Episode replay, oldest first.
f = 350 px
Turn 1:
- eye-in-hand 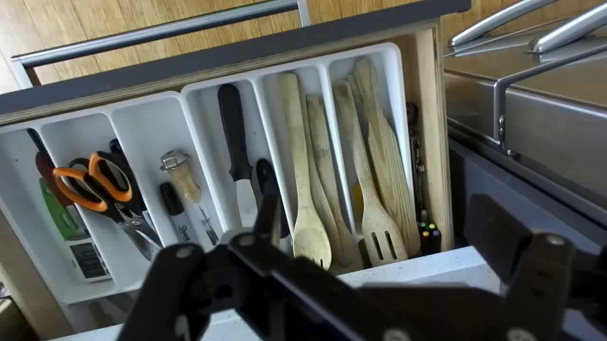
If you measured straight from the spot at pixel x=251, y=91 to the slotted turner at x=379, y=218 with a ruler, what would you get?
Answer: Roughly 26.2 cm in a straight line.
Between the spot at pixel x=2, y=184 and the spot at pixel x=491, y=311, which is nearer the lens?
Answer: the spot at pixel x=491, y=311
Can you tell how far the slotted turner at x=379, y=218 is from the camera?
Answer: Close to 52.1 cm.
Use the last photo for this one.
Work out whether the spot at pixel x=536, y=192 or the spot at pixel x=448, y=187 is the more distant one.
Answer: Looks like the spot at pixel x=448, y=187.
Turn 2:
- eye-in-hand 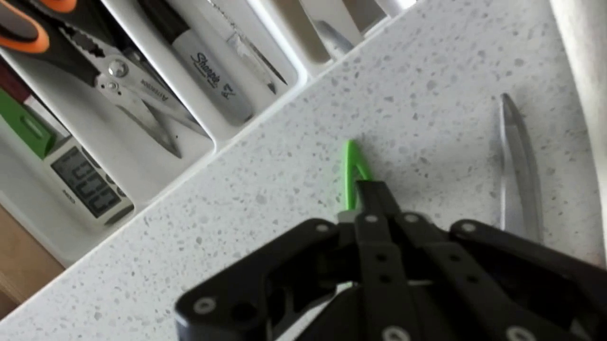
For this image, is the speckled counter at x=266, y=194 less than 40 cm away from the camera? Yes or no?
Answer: yes
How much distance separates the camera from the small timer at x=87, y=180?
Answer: About 33.1 cm from the camera.
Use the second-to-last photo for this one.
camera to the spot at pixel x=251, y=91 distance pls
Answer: It's about 48.1 cm away.
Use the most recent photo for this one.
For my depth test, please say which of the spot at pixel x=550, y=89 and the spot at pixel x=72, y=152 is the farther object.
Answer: The farther one is the spot at pixel x=72, y=152.
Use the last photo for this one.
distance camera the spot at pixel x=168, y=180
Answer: That's 32.6 cm.
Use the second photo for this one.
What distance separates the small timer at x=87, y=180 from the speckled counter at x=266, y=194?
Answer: Roughly 24.1 cm in a straight line.
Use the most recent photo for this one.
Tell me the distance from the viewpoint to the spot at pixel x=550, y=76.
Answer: Looks like 16.0 cm.
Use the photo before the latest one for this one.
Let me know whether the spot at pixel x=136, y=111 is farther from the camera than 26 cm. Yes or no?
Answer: yes
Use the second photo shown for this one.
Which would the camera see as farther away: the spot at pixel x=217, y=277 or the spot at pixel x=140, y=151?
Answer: It would be the spot at pixel x=140, y=151.
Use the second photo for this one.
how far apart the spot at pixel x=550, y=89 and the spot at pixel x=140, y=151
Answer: Approximately 31.8 cm.
